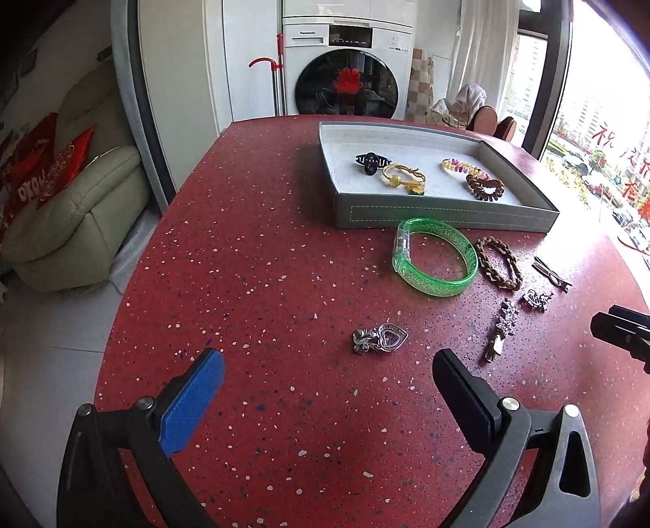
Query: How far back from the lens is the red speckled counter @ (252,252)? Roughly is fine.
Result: 20 cm
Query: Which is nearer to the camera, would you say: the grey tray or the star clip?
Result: The star clip
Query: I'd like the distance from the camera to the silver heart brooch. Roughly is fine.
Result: 14 cm
